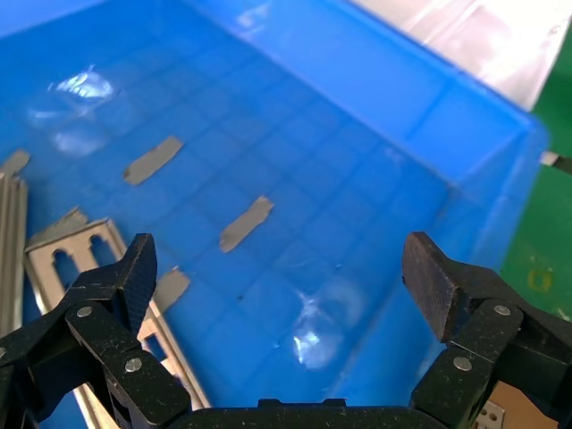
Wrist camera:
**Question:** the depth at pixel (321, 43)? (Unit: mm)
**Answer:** 314

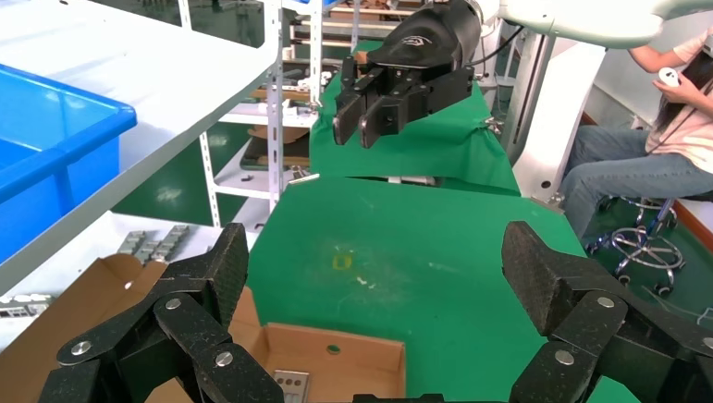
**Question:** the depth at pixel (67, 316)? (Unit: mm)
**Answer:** 409

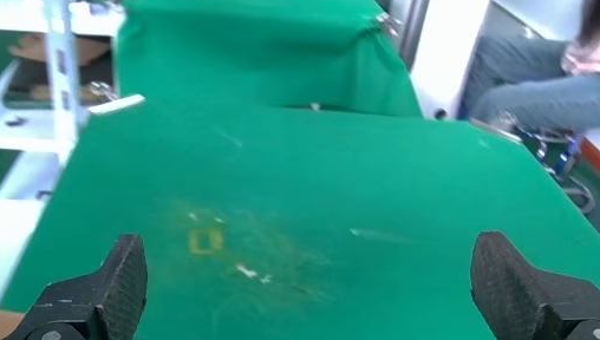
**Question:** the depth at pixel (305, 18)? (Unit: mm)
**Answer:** 1111

